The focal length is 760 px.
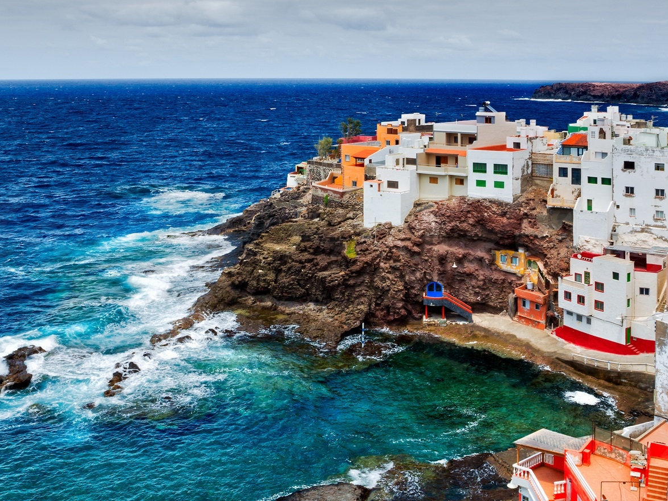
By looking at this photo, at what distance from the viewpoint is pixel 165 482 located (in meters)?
45.4

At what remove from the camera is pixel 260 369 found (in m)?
60.7

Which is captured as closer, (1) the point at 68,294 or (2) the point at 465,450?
(2) the point at 465,450

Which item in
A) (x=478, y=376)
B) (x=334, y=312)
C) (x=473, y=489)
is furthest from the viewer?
(x=334, y=312)

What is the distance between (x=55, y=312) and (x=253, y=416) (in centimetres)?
2893

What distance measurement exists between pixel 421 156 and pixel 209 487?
43.6 metres

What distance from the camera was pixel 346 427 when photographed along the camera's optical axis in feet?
171

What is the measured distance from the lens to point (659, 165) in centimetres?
6864

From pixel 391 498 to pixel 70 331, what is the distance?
36.2m

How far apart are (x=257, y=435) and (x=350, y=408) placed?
24.1 feet

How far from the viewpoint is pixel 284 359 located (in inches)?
2472

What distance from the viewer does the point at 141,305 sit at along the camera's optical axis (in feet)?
242

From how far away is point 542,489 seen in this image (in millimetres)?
34456

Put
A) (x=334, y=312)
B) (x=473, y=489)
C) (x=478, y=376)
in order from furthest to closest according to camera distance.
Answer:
(x=334, y=312)
(x=478, y=376)
(x=473, y=489)

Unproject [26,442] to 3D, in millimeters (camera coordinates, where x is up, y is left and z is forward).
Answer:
(-12505, 20080, 49508)

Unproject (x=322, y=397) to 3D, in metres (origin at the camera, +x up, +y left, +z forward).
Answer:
(-10.87, 0.88, 56.48)

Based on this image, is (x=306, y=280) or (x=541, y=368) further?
(x=306, y=280)

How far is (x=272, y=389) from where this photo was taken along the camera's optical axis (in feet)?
189

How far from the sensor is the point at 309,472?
153 feet

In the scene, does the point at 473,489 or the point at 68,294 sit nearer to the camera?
the point at 473,489

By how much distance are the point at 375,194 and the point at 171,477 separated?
38.1 m

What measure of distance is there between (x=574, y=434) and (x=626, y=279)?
1564 centimetres

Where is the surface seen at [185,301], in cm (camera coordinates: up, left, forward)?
(-507, 1466, 7497)
